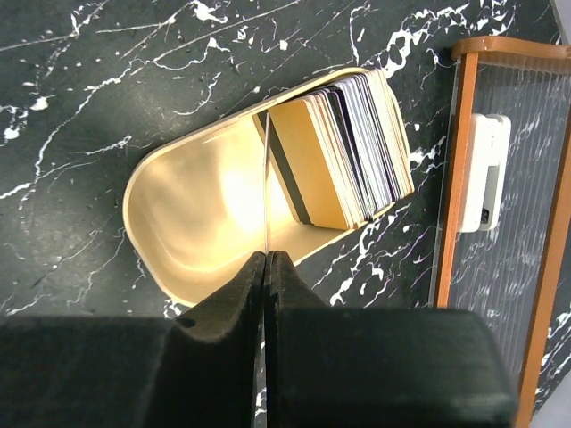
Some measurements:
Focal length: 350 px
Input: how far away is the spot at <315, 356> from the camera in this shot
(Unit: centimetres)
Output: 3.1 centimetres
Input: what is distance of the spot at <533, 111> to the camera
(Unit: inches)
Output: 13.9 inches
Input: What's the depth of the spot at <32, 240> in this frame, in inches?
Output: 8.1 inches
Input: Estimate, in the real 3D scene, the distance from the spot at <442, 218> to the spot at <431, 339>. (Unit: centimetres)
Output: 31.3 centimetres
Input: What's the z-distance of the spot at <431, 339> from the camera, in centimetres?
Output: 3.2 centimetres
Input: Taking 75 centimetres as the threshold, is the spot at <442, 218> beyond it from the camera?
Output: no
